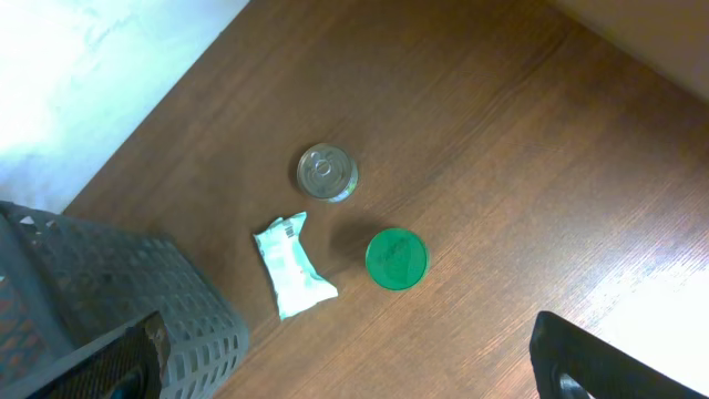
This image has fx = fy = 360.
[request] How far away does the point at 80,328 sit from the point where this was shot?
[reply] Maybe 26 cm.
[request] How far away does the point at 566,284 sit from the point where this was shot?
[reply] Maybe 41 cm.
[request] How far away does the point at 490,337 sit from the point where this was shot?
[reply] Maybe 42 cm.
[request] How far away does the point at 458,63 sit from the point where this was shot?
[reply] Maybe 48 cm.
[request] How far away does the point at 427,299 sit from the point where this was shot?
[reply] Maybe 44 cm.
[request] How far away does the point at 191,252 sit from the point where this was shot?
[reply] Maybe 54 cm.
